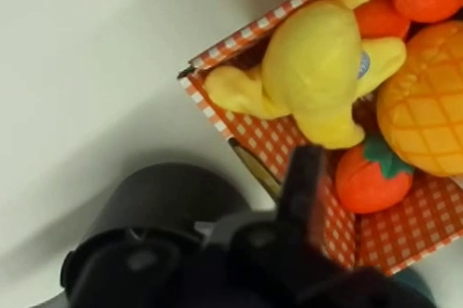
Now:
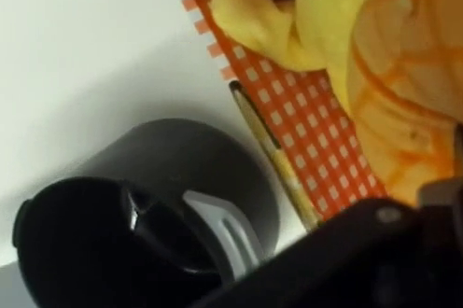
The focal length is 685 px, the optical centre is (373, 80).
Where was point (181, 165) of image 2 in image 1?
[186, 204]
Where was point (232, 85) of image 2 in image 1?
[231, 141]
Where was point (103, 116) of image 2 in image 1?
[99, 167]
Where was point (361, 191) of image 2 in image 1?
[326, 194]
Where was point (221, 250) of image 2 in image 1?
hidden
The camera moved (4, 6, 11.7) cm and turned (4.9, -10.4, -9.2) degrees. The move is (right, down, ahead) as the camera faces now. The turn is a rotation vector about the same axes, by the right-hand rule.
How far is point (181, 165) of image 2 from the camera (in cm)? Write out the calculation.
In image 1: (186, 204)
Lens distortion: small
With the camera's turn undone = (186, 204) rotated by (-4.9, 10.4, 9.2) degrees = (291, 239)
Parallax in x = 291 − 181 = 110 px
Pixels from centre = 291 − 373 = -82 px
Depth = (focal length × move right − pixels from centre × move ahead) / parallax = (685 × 4 − (-82) × 11.7) / 110 = (2740 − (-959.4)) / 110 = 3699.4 / 110 = 33.6 cm
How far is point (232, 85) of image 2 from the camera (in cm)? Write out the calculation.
In image 1: (231, 141)
Lens distortion: small
With the camera's turn undone = (231, 141) rotated by (-4.9, 10.4, 9.2) degrees = (344, 185)
Parallax in x = 344 − 232 = 112 px
Pixels from centre = 344 − 373 = -29 px
Depth = (focal length × move right − pixels from centre × move ahead) / parallax = (685 × 4 − (-29) × 11.7) / 112 = (2740 − (-339.3)) / 112 = 3079.3 / 112 = 27.5 cm
